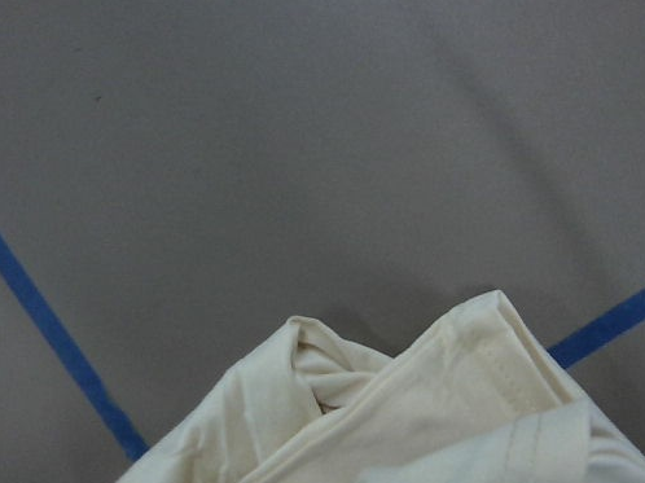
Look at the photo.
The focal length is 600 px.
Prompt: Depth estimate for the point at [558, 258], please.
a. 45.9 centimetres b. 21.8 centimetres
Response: b

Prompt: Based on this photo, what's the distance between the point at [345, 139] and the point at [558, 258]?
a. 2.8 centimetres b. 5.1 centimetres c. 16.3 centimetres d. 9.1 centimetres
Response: d

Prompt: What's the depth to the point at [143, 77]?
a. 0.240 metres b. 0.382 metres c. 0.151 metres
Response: a

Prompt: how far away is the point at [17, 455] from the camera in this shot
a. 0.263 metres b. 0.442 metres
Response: a

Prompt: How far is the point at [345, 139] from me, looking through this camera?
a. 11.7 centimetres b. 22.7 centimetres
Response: b

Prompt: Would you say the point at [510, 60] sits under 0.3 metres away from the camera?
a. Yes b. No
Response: a

